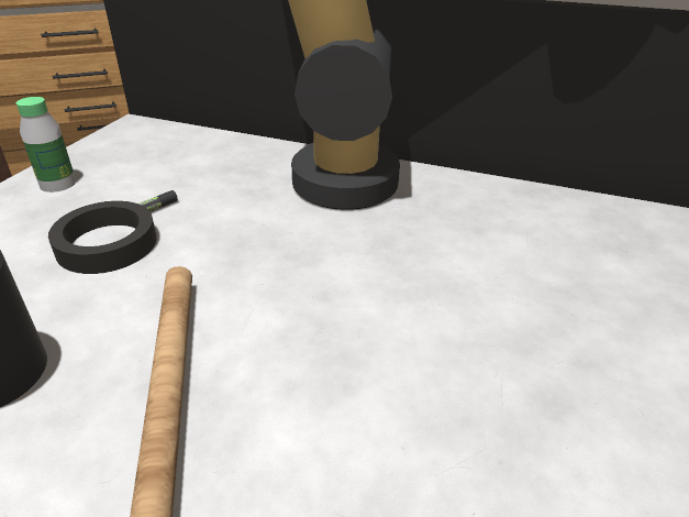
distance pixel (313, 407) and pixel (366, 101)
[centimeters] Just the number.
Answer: 32.3
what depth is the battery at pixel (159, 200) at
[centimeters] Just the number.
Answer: 62.0
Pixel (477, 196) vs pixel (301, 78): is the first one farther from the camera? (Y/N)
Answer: Y
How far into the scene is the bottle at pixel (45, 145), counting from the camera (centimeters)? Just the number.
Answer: 62.1
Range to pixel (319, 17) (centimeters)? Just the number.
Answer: 53.3
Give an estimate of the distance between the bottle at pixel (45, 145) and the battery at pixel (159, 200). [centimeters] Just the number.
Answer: 15.2
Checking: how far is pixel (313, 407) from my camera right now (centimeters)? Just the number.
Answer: 40.0
